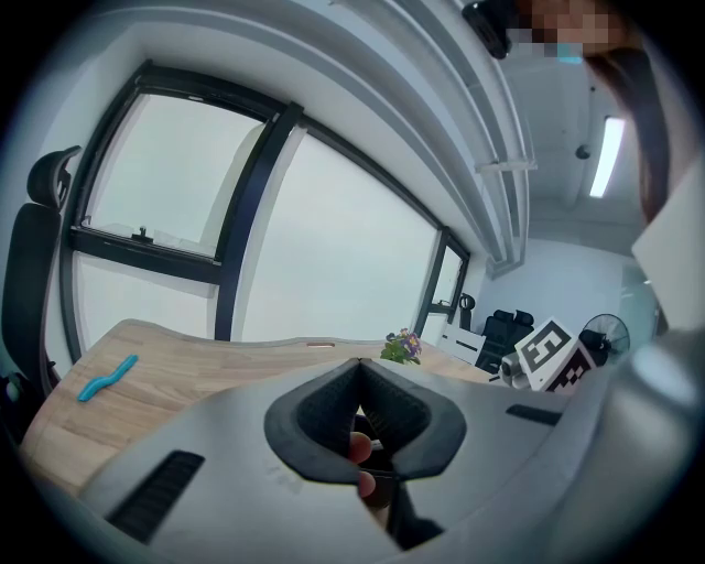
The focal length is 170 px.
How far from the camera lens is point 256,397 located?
5.6cm

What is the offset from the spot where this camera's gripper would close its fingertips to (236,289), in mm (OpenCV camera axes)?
(-523, -14, 514)

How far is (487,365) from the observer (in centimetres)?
105.6

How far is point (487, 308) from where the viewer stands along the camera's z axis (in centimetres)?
251.1

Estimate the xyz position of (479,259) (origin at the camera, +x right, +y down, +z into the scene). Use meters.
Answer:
(1.762, -0.293, 2.039)

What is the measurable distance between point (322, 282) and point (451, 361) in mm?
839

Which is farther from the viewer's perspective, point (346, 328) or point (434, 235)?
point (434, 235)

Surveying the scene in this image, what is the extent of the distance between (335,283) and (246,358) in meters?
0.707

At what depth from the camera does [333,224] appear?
0.948m

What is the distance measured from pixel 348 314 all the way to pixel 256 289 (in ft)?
2.063

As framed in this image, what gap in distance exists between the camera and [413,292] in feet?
5.188

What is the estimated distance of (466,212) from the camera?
129.2 centimetres

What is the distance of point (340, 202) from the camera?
37.19 inches

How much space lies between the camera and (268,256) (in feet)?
2.546

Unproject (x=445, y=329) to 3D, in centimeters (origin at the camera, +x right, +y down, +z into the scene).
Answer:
(76.3, 42.7, 128.3)

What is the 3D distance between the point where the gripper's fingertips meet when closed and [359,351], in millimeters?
580

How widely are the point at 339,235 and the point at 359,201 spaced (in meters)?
0.271

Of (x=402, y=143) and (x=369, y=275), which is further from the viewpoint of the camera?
(x=369, y=275)

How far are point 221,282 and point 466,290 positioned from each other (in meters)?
2.620

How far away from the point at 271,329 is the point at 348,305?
521 mm

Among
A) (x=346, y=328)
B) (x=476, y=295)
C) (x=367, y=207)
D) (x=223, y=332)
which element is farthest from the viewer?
(x=476, y=295)

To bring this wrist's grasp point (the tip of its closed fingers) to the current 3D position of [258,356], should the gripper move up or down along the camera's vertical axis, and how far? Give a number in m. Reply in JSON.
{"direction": "down", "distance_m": 0.167}

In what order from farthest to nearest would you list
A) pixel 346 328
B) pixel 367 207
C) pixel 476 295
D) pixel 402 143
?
pixel 476 295 → pixel 346 328 → pixel 367 207 → pixel 402 143

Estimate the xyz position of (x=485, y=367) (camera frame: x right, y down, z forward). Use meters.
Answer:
(1.055, 0.716, 1.060)

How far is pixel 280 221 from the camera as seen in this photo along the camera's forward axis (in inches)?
30.47

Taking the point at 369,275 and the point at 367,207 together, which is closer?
the point at 367,207

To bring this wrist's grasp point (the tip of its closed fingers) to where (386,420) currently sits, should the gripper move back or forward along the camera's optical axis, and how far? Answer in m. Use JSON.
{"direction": "back", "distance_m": 0.037}
